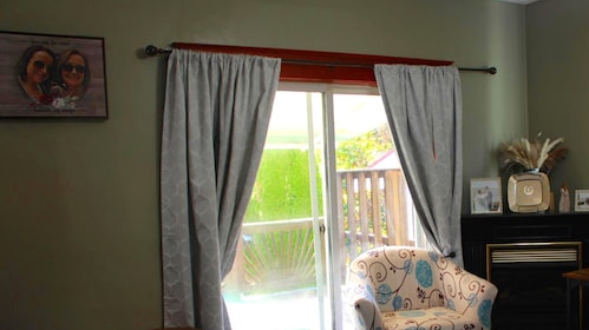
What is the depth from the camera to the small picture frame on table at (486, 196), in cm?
462.1
